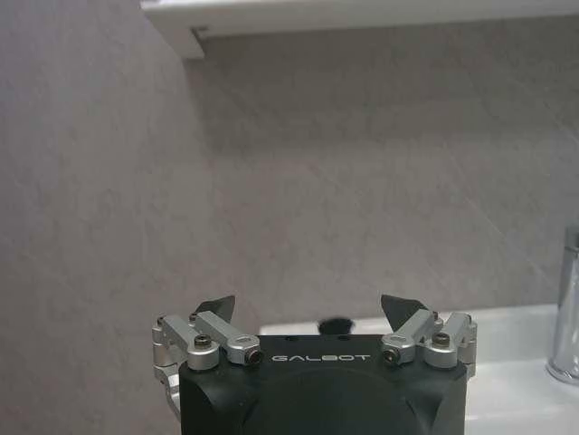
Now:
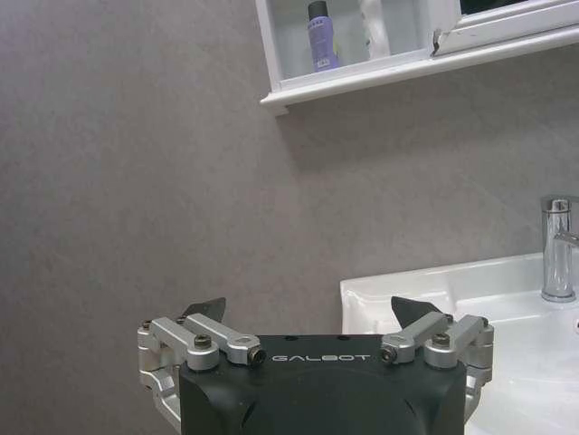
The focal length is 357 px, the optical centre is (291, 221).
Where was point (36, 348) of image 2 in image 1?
out of view
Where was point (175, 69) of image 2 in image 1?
out of view
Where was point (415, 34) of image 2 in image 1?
out of view
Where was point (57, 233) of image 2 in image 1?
out of view
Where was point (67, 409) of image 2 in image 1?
out of view
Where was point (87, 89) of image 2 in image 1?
out of view
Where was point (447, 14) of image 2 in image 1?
out of view
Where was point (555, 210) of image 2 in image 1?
out of view
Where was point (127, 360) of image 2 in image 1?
out of view
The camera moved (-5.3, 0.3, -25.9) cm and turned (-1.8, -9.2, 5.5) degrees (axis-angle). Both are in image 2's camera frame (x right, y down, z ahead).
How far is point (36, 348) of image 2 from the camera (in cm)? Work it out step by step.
In image 1: out of view, so can't triangulate
Estimated depth ≈ 89.9 cm
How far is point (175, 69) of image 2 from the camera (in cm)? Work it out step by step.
In image 1: out of view, so can't triangulate
Estimated depth ≈ 73.5 cm
